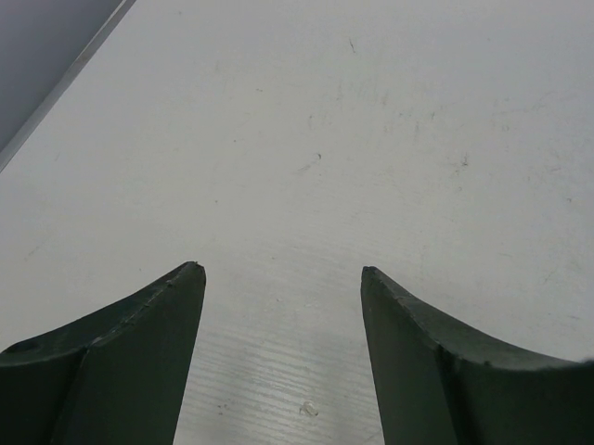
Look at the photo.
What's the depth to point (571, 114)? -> about 0.299m
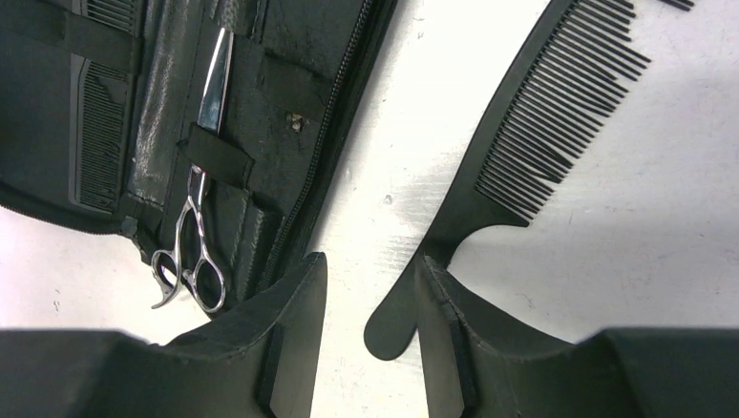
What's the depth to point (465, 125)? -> about 0.154m
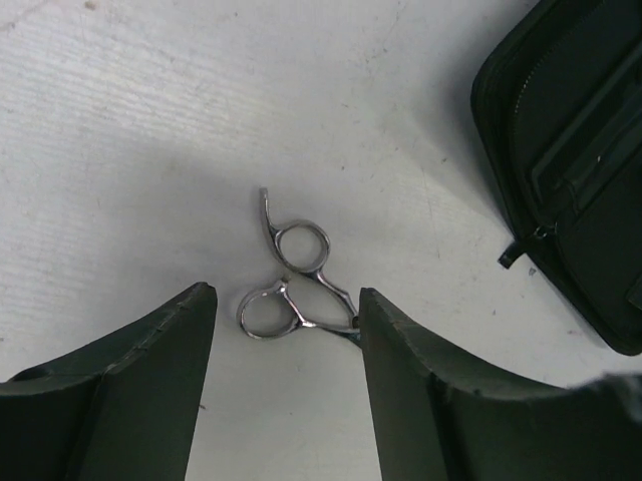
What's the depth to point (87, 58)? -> about 0.153m
